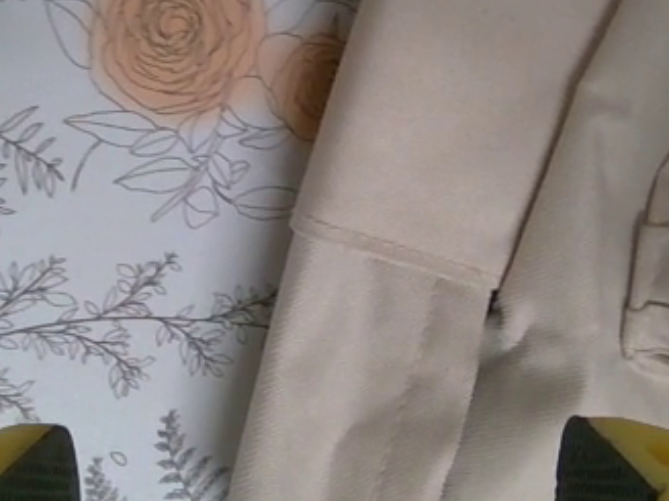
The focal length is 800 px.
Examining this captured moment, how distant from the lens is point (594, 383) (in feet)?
0.664

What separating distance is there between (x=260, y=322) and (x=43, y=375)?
0.177 ft

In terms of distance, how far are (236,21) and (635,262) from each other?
11.2cm

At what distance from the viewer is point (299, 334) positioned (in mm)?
190

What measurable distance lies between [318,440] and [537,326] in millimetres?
61

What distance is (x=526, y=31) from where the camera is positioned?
180 millimetres

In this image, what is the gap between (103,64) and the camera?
161mm

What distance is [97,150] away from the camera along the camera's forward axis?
166 millimetres

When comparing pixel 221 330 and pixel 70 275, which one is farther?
pixel 221 330

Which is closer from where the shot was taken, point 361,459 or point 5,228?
point 5,228

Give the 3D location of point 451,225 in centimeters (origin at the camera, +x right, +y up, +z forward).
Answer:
(2.8, 0.6, 19.2)

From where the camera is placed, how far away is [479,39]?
0.177 m

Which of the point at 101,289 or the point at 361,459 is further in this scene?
the point at 361,459

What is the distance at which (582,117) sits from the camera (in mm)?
191

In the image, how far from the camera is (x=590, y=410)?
0.671 feet

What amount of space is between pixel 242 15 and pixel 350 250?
0.059m

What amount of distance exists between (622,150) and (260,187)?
0.285 feet

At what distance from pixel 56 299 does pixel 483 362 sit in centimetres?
10.6

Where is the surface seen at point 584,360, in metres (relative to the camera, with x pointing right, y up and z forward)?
(0.061, -0.027, 0.202)

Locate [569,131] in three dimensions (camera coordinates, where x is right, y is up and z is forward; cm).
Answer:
(5.7, 2.9, 19.2)

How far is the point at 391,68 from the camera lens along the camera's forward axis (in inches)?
6.81
